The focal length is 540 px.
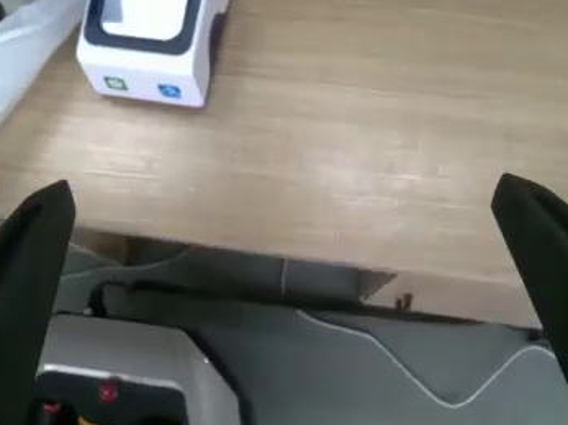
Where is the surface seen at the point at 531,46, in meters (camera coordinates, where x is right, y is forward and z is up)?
(0.188, 0.425, 0.127)

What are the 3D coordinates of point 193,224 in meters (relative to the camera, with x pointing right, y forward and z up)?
(-0.067, 0.394, -0.009)

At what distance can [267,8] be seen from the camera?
0.443m

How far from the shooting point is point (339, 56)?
428 millimetres

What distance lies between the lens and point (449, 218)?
390 mm

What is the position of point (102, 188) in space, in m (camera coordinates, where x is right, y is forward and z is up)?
(-0.140, 0.404, 0.018)

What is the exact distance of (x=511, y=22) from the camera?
43.1 centimetres

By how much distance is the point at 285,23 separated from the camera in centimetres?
43.8

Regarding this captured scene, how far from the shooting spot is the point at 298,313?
1.072 metres

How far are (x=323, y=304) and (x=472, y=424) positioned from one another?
35.6 centimetres

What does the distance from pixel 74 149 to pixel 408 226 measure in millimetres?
263

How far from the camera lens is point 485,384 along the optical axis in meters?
1.038

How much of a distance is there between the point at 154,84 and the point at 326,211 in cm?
15.8

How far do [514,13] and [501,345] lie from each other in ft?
2.580

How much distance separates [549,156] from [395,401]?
0.758 m

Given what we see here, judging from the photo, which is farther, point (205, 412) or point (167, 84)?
point (205, 412)

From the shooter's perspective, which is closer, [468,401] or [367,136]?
[367,136]

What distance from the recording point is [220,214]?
0.395 m

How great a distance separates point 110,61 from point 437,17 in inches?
10.08

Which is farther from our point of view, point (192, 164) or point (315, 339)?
point (315, 339)

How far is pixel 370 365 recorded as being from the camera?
1055 millimetres
